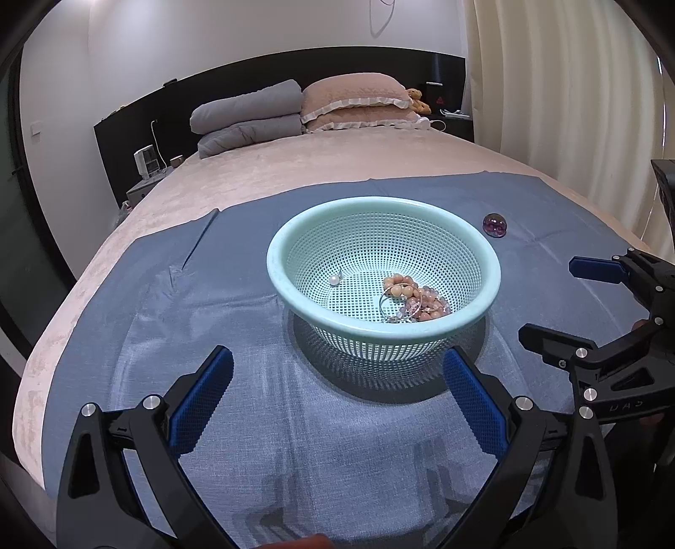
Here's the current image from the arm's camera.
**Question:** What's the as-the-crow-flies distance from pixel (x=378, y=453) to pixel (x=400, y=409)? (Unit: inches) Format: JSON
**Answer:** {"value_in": 1.6}

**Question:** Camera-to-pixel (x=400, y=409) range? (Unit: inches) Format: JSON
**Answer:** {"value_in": 7.2}

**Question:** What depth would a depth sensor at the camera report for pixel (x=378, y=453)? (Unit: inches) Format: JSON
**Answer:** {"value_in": 6.2}

